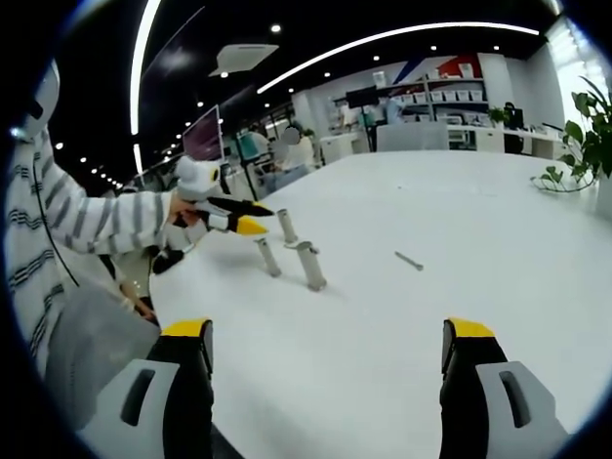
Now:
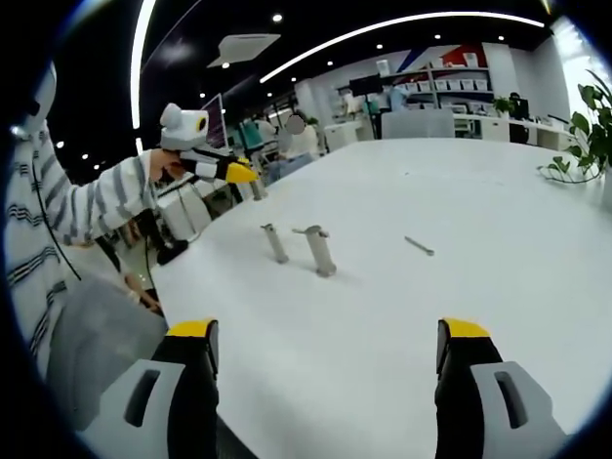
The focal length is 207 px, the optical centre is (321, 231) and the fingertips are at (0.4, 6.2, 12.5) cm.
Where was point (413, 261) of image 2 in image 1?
[404, 275]
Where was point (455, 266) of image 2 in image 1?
[445, 278]
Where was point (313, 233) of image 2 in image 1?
[304, 249]
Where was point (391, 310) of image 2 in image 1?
[381, 323]
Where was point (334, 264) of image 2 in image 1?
[324, 279]
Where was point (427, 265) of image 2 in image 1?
[417, 278]
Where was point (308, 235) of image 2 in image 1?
[300, 251]
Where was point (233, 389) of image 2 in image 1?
[229, 397]
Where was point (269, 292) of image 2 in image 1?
[262, 305]
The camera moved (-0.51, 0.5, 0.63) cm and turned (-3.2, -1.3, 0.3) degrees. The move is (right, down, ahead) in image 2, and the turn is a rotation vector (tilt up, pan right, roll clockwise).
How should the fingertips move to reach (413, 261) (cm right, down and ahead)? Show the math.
Match in image 1: (404, 275)
Lens distortion: small
Without the rotation = (404, 275) rotated by (3.2, 1.3, -0.3) degrees = (409, 263)
Parallax in x = 409 - 413 = -4 px, too small to triangulate
Depth ~ 23.6 cm
Right of the camera ~ 11.4 cm
Down from the camera ~ 3.8 cm
From the fingertips = (right, down, depth) - fingertips = (11.4, 3.8, 23.6) - (0.4, 6.2, 12.5) = (11.0, -2.4, 11.1) cm
Between the fingers? no
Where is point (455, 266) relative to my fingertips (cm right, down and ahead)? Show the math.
Match in image 1: (445, 278)
Lens distortion: too large to triangulate
Depth ~ 20.6 cm
Right of the camera ~ 15.8 cm
Down from the camera ~ 4.1 cm
From the fingertips = (right, down, depth) - fingertips = (15.8, 4.1, 20.6) - (0.4, 6.2, 12.5) = (15.4, -2.1, 8.1) cm
Between the fingers? no
